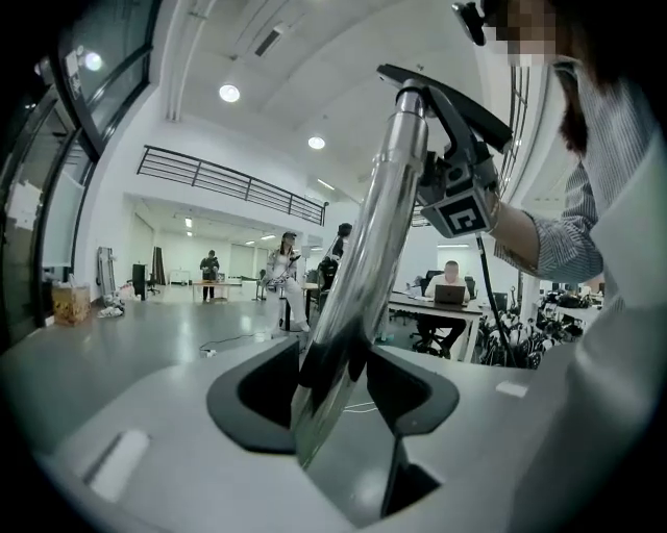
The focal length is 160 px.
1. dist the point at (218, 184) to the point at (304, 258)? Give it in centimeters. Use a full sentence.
The vector from the point at (218, 184) to the point at (304, 258) has a length of 335.8 cm.
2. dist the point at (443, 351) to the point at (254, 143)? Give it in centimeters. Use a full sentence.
The vector from the point at (443, 351) to the point at (254, 143) has a length of 691.1 cm.
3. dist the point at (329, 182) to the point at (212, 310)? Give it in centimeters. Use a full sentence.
The vector from the point at (329, 182) to the point at (212, 310) has a length of 663.8 cm.
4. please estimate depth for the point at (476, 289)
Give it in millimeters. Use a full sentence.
The distance from the camera to the point at (476, 289) is 4380 mm.
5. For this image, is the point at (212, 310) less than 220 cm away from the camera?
nope
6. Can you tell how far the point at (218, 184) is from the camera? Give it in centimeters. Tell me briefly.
The point at (218, 184) is at a depth of 339.5 cm.
